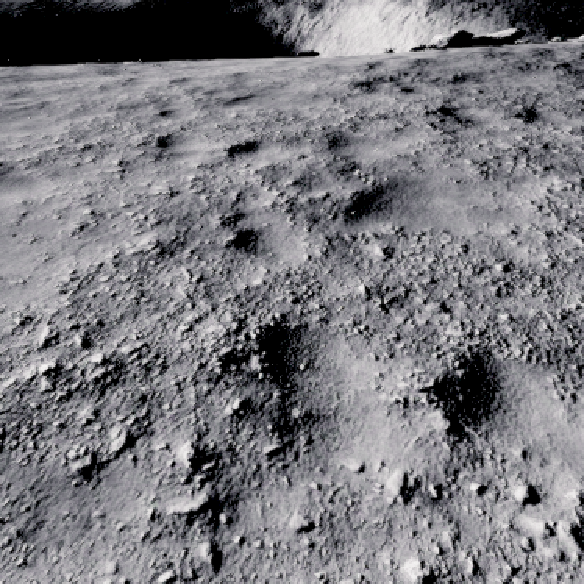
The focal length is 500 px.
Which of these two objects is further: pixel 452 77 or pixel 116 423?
pixel 452 77

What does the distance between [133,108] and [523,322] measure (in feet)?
20.8

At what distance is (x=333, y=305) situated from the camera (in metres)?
3.47

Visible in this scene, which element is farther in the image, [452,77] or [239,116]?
[452,77]

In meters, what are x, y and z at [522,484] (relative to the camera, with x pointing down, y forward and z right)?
(0.84, 2.48, 0.99)

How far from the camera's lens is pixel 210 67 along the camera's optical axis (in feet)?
35.5

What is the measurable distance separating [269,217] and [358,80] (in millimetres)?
5852

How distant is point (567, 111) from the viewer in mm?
7579

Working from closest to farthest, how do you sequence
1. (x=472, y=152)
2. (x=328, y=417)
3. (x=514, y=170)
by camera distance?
(x=328, y=417), (x=514, y=170), (x=472, y=152)

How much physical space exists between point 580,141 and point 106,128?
597 centimetres

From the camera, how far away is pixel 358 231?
171 inches

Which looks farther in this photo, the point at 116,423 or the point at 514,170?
the point at 514,170

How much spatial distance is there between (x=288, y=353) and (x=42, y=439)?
4.67 feet

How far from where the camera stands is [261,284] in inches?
142

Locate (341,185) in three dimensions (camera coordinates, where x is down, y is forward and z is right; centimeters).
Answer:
(-110, 514, 47)

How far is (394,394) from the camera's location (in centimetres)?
285

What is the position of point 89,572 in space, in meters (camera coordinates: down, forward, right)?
(1.09, 1.94, -0.80)

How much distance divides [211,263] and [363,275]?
3.71 feet

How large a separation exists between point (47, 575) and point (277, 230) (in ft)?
9.86

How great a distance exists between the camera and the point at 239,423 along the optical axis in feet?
8.49

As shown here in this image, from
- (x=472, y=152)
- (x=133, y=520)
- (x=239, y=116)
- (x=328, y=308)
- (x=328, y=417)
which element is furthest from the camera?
(x=239, y=116)

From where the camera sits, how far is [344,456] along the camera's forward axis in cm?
250

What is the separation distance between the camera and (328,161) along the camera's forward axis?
5.68 m
